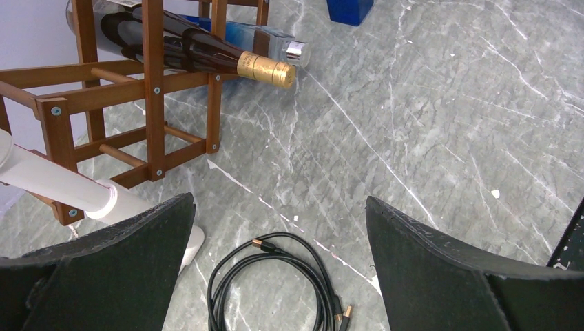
How deep is the silver cap relative to the fingertips, in the gripper's pointing direction (centimetres)? No need to be exact.
30
left or right to line up w/ the wine rack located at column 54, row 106?
left
Do you need to move left to be aligned with the bottle located at column 197, row 52? Answer yes or no.
yes
Question for the scene: gripper goes 30 cm ahead in its facing direction — is the wine rack still beyond it? Answer yes or no.
no
What is the depth gap between the gripper fingertips and the bottle located at column 197, row 52, along the approach direction only (centimetres)? No need to be exact.
25
